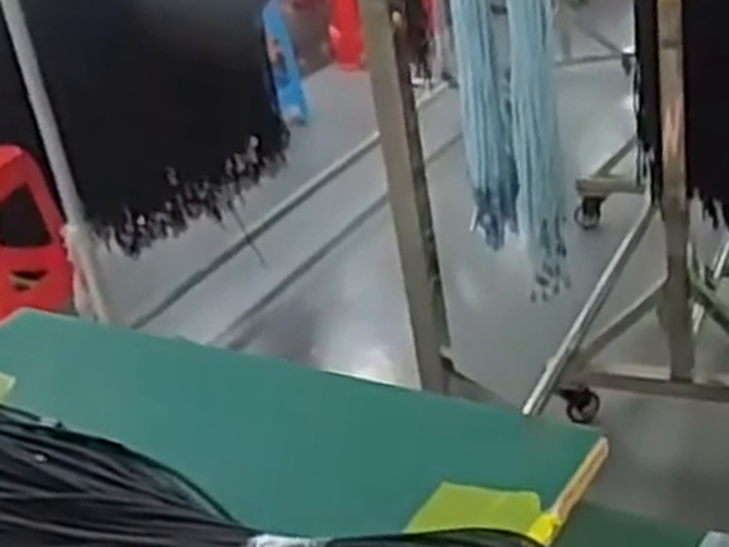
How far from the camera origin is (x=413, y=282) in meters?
1.431

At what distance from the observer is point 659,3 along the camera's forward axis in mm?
1716

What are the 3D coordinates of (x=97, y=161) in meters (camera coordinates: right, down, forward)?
(-0.538, -0.230, 2.376)

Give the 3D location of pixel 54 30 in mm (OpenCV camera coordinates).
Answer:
(-590, -470, 2248)

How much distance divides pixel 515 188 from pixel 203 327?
109.3 centimetres

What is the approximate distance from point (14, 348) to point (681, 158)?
1.183 m

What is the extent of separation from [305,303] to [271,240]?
0.176 m

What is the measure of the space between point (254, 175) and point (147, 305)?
440 millimetres

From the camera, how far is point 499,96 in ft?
5.526

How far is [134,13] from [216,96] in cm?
28.3

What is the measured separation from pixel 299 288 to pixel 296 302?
0.116 ft

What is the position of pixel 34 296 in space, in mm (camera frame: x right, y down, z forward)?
(-719, 51, 2576)

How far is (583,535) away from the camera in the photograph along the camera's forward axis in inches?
40.21

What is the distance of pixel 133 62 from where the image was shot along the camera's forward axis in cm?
238.7

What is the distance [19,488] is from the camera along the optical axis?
2.605 ft

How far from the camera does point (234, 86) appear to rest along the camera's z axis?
2.605 m

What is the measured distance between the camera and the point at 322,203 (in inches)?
111.75

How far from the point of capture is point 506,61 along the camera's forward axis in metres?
1.668
